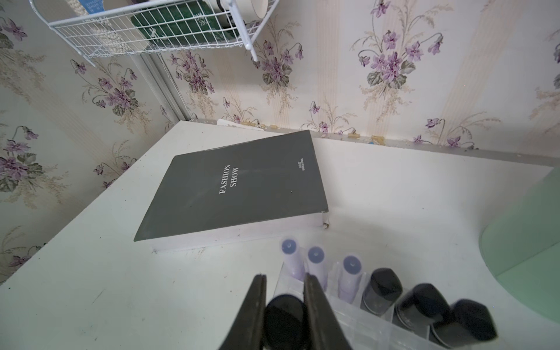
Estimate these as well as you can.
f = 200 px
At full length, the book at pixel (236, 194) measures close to 11 inches.
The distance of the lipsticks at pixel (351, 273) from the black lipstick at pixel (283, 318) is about 3 inches.
